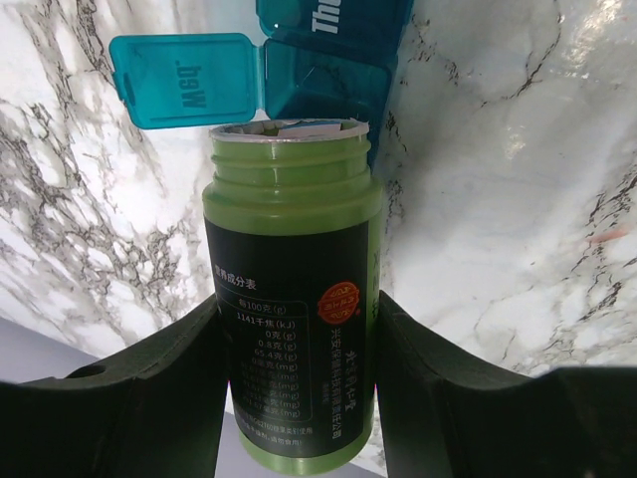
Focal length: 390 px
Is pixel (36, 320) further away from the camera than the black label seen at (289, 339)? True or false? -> True
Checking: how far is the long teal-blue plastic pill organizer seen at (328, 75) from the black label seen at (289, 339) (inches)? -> 2.9 inches
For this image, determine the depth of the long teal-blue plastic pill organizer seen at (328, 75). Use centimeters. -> 11.1 centimeters
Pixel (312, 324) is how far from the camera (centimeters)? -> 10.1 centimeters
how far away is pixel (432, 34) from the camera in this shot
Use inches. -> 4.5 inches
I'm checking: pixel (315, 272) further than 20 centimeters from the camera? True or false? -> False
